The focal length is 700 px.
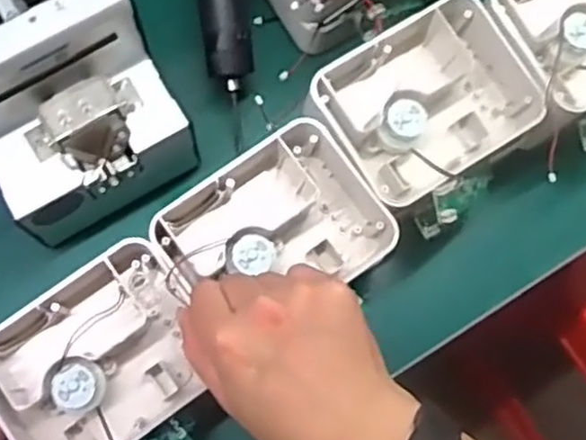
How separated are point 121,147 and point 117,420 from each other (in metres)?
0.168

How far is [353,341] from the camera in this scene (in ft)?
1.137

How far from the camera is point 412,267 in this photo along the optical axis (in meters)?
0.506

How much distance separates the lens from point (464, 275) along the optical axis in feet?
1.636

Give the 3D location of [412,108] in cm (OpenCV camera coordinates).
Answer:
(7.4, -7.0, 44.5)

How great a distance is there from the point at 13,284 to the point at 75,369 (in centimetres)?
16.2

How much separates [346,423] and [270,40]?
12.56 inches

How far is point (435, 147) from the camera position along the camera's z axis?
0.469m

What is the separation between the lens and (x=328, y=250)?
450 mm

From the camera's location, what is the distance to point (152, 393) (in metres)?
0.428

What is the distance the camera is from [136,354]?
430 millimetres

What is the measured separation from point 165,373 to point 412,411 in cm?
15.8

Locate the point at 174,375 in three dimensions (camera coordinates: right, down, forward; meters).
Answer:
(-0.074, 0.096, 0.426)

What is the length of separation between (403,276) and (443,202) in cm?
8.5

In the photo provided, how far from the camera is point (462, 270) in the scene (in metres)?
0.500

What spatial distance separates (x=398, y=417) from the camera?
341 mm

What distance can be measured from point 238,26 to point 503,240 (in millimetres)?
242

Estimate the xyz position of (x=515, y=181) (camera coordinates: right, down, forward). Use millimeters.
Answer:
(163, -28, 530)
